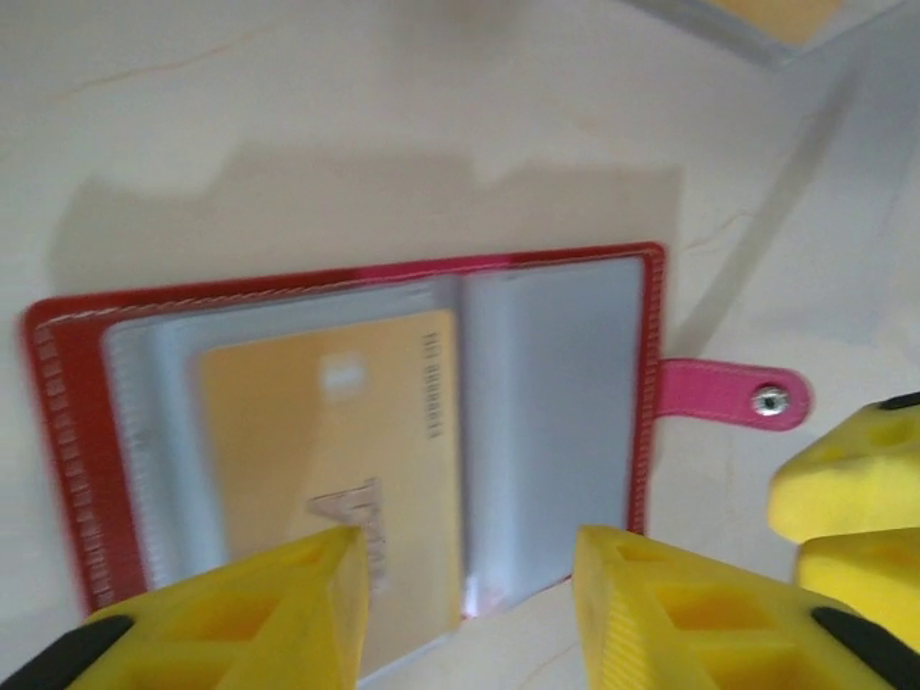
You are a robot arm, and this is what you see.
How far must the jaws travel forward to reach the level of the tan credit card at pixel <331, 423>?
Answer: 2.9 cm
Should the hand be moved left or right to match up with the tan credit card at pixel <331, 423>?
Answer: Left
